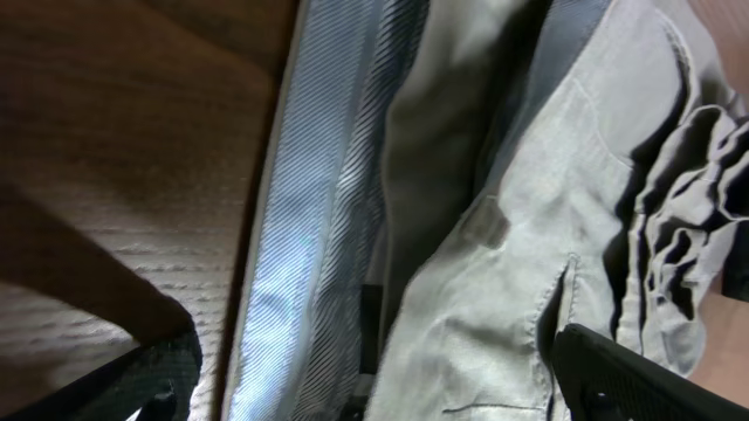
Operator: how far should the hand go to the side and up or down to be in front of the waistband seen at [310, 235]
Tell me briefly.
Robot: Jog 18 mm left and 20 mm up.
